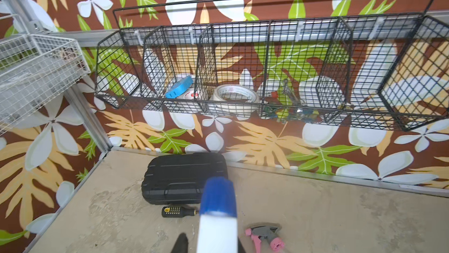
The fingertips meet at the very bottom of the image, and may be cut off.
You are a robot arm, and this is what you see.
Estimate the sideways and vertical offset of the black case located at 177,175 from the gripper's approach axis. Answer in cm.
left 8.7 centimetres, then down 23.4 centimetres
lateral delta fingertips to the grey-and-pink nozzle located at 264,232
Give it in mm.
right 140 millimetres
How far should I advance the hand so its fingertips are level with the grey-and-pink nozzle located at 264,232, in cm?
24.5 centimetres
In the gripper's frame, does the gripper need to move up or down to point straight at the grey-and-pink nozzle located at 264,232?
down
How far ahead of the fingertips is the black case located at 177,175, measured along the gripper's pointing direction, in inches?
14.6 inches
